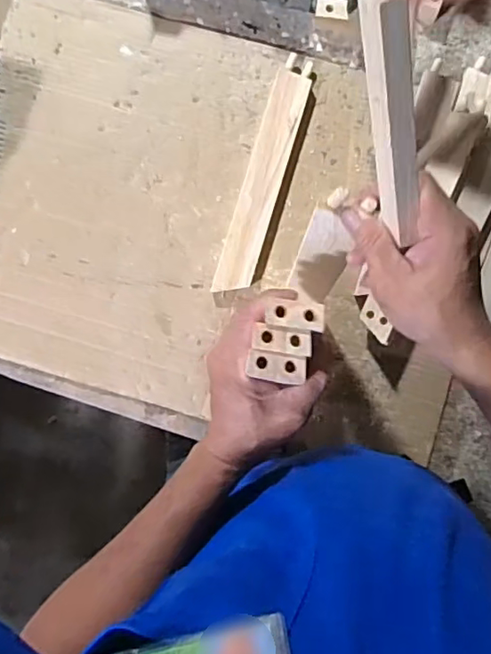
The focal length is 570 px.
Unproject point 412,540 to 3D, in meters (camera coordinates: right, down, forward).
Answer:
(0.110, 0.140, 0.387)

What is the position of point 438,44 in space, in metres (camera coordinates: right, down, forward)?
(0.251, -0.366, 0.707)

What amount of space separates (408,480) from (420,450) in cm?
24.5

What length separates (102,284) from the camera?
2.401 feet

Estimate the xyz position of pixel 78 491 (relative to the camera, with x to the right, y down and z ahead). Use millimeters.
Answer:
(-416, 409, 1482)

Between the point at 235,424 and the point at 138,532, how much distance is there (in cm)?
11.3

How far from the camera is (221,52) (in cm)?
72.2

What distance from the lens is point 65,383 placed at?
0.736 meters

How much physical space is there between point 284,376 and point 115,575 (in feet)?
0.642

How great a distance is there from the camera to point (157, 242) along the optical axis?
728 millimetres

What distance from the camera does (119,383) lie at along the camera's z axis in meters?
0.734

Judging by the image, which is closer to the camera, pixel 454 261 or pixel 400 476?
pixel 454 261

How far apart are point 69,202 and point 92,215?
1.38 inches

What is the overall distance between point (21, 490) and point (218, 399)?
4.185 ft

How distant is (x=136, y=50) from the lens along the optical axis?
0.724 metres

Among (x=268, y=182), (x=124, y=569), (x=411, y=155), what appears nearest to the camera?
(x=411, y=155)

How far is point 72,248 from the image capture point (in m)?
0.735

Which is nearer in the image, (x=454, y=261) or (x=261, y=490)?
(x=454, y=261)

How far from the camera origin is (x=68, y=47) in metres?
0.727

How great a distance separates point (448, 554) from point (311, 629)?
13.5 centimetres

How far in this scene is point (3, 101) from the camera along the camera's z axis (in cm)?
73.3

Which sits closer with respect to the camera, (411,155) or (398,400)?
(411,155)

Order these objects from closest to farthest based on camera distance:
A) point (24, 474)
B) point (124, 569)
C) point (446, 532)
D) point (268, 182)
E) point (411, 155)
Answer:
point (411, 155) < point (446, 532) < point (124, 569) < point (268, 182) < point (24, 474)
